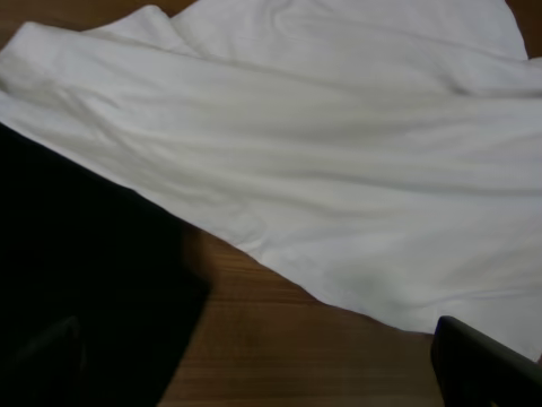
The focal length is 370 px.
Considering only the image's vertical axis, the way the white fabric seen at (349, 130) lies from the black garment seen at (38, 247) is up.
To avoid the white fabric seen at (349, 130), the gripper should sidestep left.
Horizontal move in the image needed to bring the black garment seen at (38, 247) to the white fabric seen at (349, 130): right.
